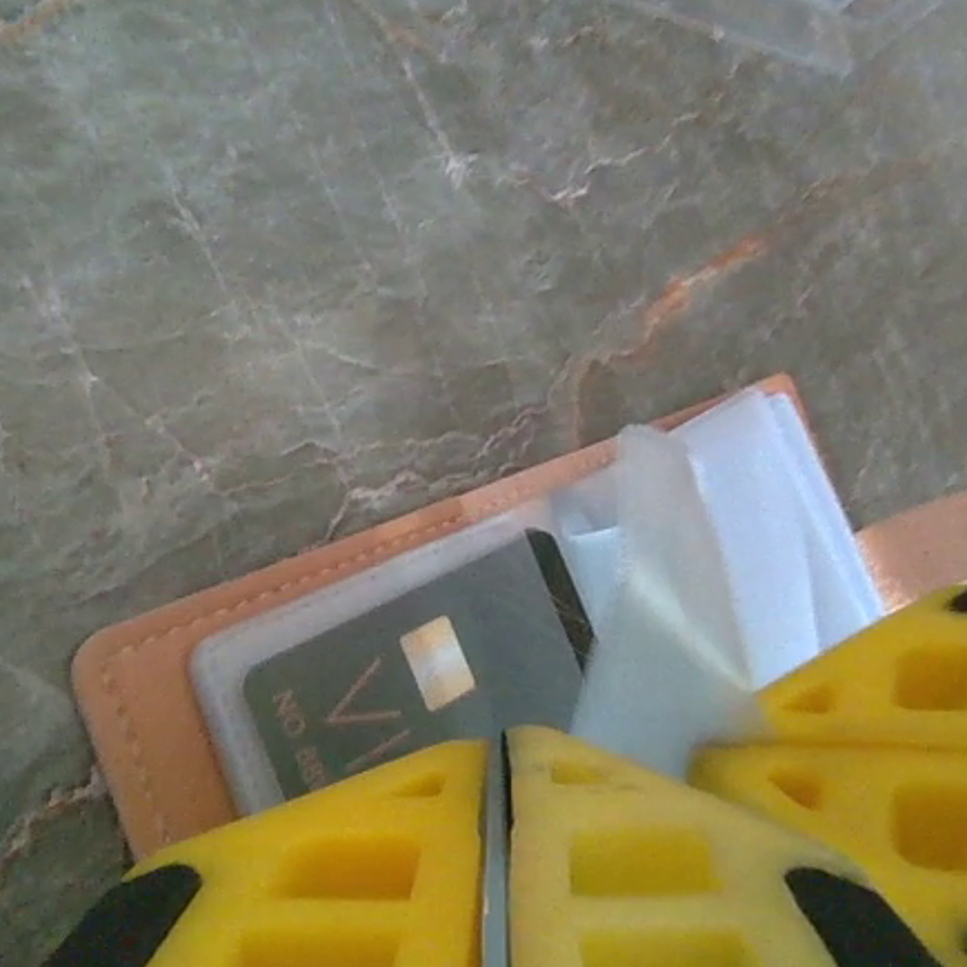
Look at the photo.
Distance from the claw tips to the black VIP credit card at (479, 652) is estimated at 36 mm.
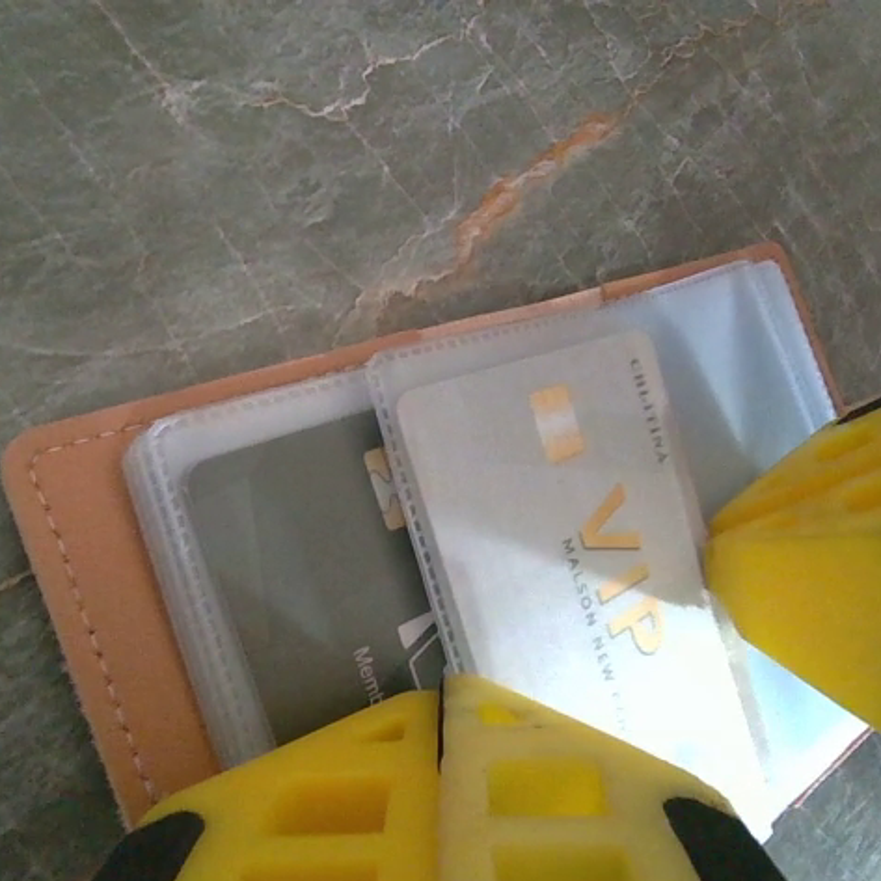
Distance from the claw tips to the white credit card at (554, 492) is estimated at 35 mm.
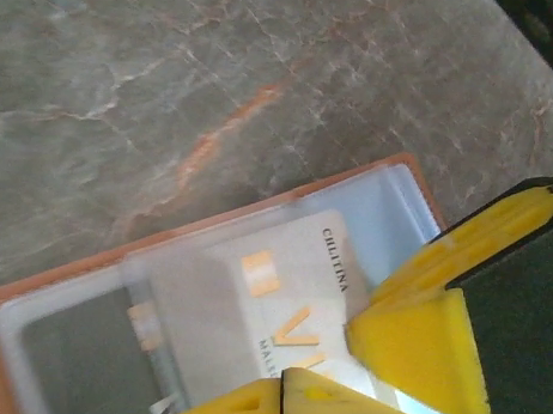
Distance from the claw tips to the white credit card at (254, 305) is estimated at 28 mm.
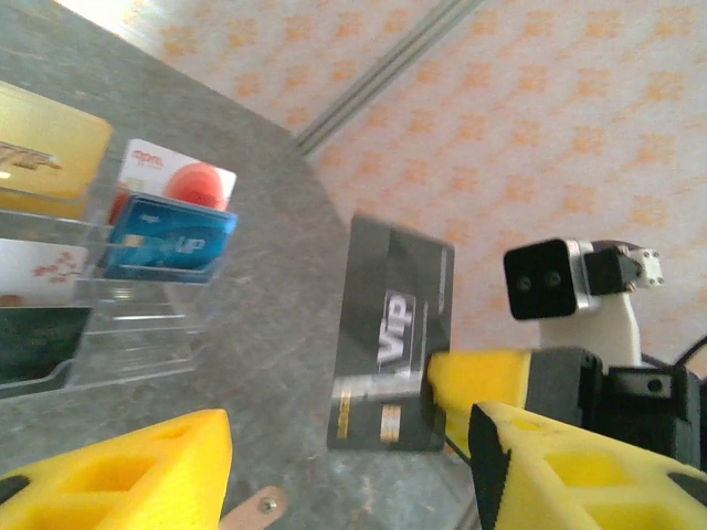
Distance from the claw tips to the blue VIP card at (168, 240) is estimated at 233 mm.
